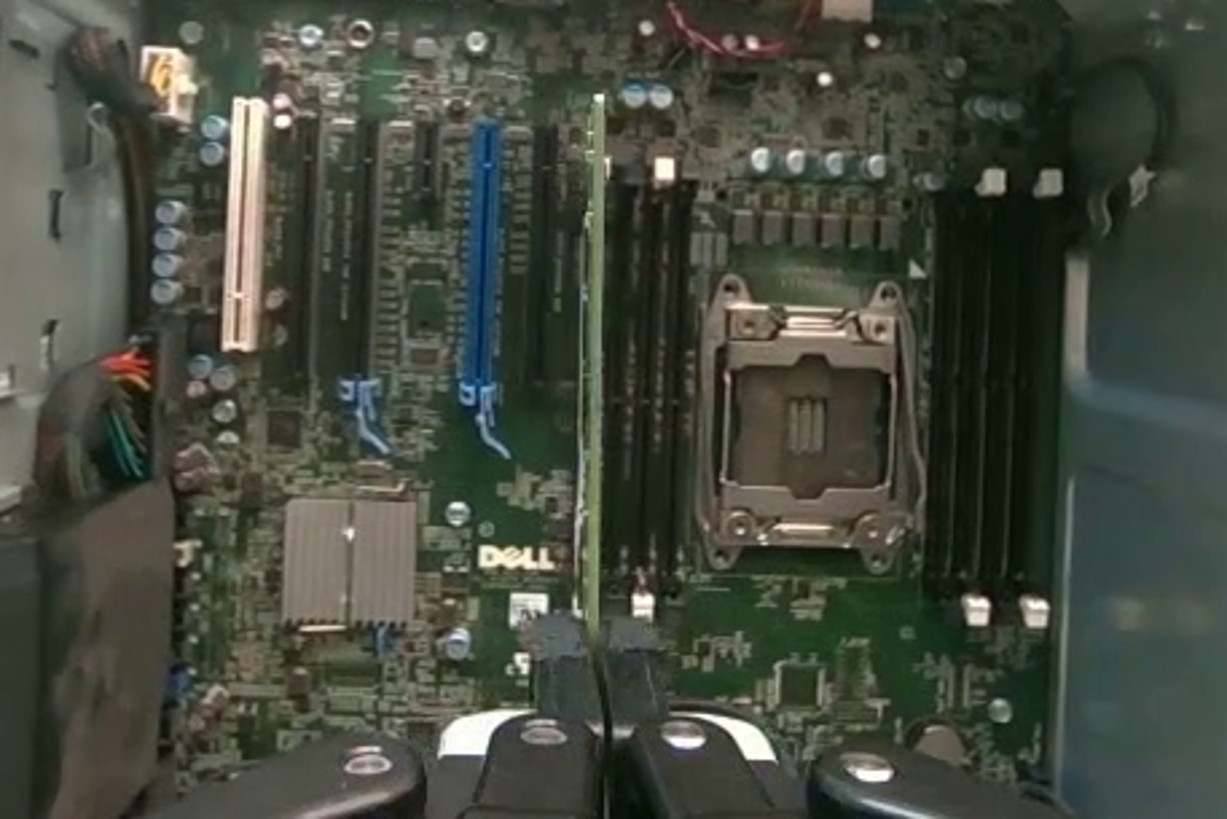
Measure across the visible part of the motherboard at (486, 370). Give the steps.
Real span ≈ 30.8 cm
Opposite edges: (159, 370), (1045, 370)
Apparent span = 1045 - 159 = 886 px
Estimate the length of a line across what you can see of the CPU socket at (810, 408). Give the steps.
Real span ≈ 8.4 cm
Opposite edges: (804, 547), (815, 306)
Apparent span = sqrt((815 - 804)^2 + (547 - 306)^2) = 241 px
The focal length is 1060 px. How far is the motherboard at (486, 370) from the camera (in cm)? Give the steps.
Depth = focal length * real span / apparent span = 1060 * 30.8 / 886 = 36.8 cm
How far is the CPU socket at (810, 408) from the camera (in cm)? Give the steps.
Depth = focal length * real span / apparent span = 1060 * 8.4 / 241 = 36.9 cm
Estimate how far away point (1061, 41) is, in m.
0.378
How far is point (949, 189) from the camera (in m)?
0.374
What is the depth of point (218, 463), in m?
0.368
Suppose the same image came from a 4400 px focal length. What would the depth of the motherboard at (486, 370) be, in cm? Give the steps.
Depth = focal length * real span / apparent span = 4400 * 30.8 / 886 = 153.0 cm
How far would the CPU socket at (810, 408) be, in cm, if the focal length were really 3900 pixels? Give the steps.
Depth = focal length * real span / apparent span = 3900 * 8.4 / 241 = 135.9 cm
